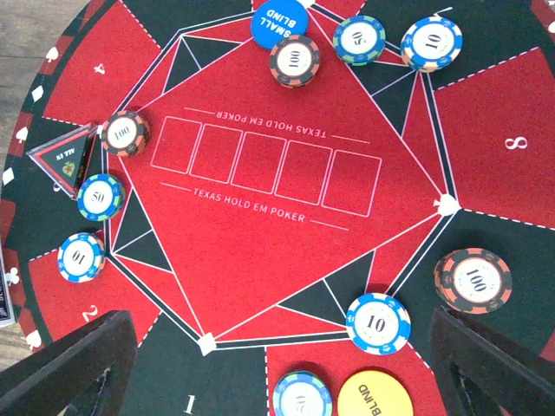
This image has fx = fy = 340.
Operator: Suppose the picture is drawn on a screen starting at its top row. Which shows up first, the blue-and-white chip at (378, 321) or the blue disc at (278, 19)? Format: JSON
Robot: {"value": "the blue disc"}
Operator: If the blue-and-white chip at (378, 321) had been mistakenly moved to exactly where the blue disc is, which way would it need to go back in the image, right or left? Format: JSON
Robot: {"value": "right"}
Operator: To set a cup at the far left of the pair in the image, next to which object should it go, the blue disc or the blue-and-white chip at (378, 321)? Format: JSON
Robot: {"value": "the blue disc"}
